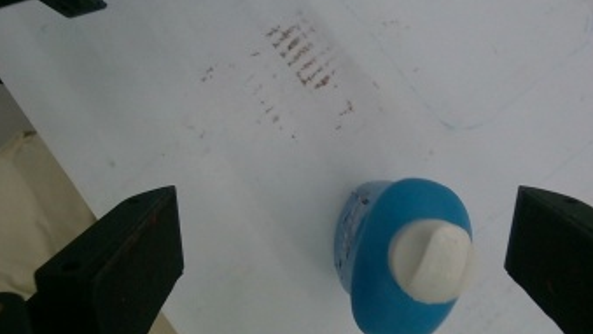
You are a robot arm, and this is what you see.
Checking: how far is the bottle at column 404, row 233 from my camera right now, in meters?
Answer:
0.158 m
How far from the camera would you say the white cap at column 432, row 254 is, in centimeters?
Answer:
14.9 cm
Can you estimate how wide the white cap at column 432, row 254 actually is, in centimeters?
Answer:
3.2 cm
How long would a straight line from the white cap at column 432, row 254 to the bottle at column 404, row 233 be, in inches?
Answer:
0.6 in
